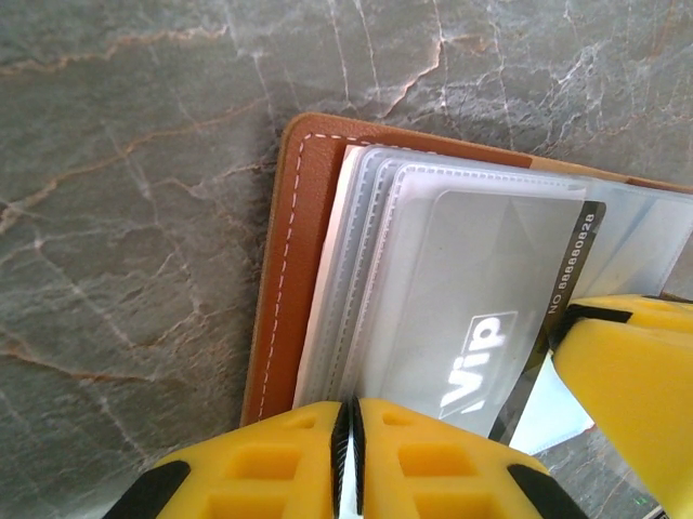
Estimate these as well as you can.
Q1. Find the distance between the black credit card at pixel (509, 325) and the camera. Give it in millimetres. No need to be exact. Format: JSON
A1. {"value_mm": 107}

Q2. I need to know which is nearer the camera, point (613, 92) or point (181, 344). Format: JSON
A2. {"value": "point (181, 344)"}

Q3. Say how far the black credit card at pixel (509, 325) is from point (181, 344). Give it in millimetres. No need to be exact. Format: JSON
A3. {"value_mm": 77}

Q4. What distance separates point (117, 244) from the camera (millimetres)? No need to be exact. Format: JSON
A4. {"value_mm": 66}

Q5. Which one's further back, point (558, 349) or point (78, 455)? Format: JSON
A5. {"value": "point (558, 349)"}

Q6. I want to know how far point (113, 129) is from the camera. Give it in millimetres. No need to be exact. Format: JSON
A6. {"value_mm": 60}

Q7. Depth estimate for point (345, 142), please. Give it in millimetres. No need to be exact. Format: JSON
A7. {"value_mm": 72}

